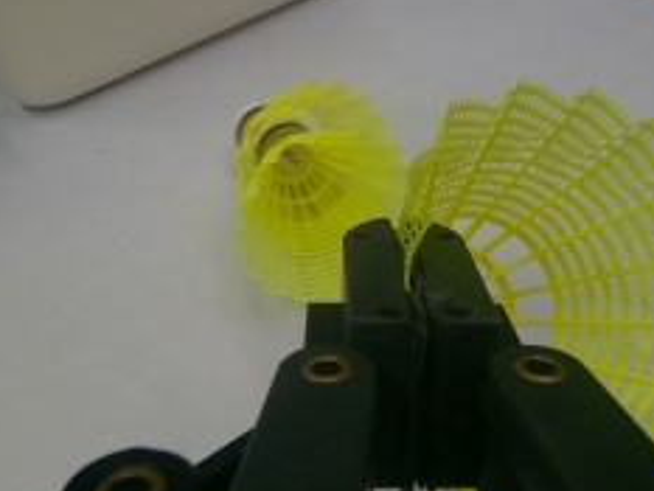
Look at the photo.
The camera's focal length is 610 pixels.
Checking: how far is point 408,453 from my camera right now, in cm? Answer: About 8.4 centimeters.
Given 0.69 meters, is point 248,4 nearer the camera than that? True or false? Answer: true
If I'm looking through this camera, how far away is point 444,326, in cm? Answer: Depth: 8.0 centimeters.
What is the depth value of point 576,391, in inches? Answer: The depth is 2.6 inches.
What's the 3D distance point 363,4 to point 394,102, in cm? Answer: It comes to 11.4 centimeters.
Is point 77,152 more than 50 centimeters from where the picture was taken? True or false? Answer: false
